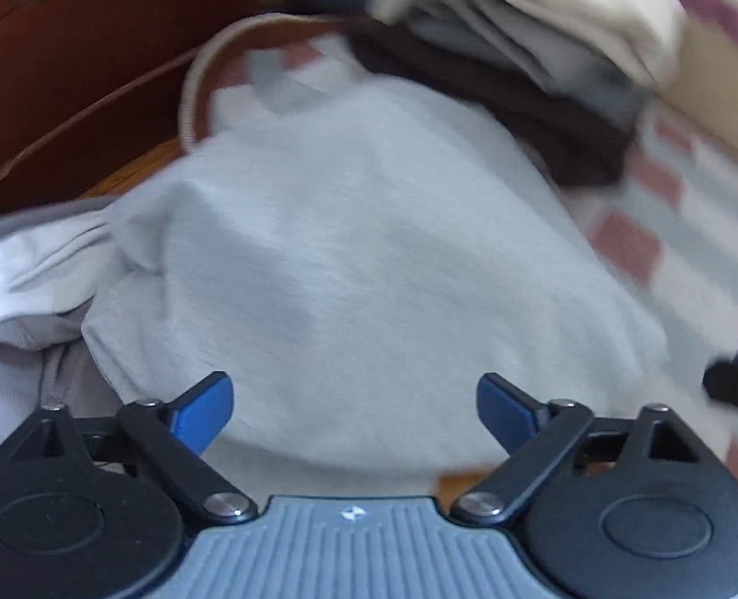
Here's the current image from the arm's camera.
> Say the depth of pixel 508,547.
5.3 cm.
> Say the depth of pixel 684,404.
29.0 cm.
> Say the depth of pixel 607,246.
36.8 cm.
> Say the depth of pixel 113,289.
31.1 cm.
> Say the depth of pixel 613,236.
37.5 cm.
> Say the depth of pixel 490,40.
26.5 cm.
